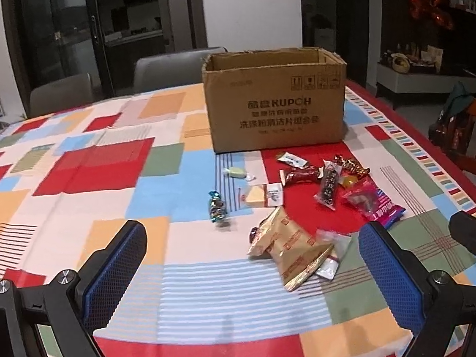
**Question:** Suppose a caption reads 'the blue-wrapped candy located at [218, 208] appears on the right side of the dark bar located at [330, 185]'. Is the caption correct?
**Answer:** no

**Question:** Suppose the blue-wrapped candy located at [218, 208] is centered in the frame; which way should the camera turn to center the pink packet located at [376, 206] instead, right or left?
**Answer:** right

